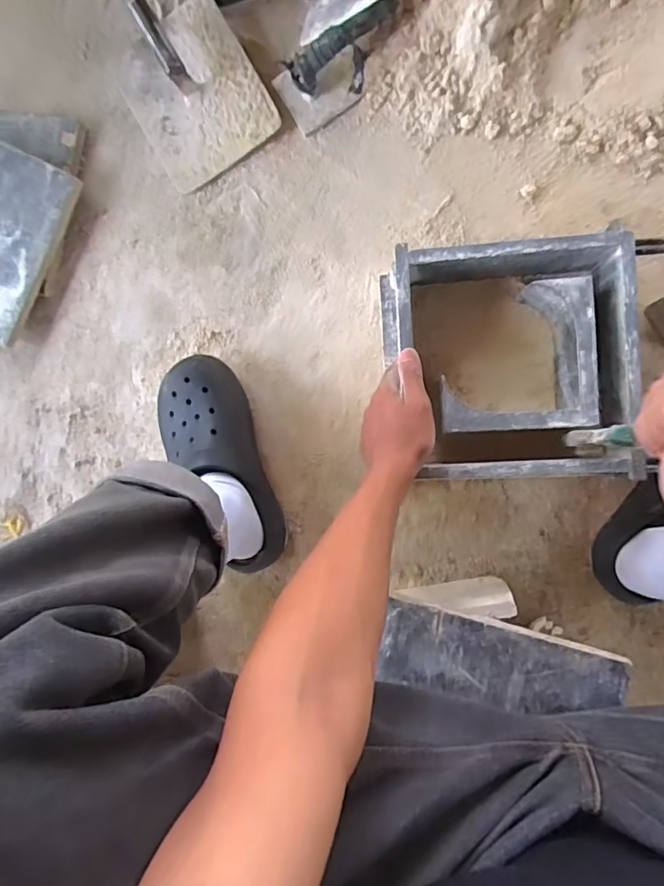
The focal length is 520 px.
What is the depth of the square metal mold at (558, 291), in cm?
55.0
